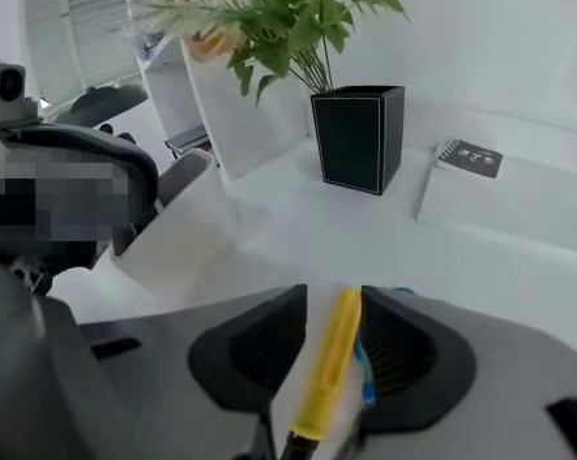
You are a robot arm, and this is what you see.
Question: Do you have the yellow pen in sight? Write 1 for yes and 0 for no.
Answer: 1

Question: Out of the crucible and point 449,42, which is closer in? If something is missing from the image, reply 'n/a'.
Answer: n/a

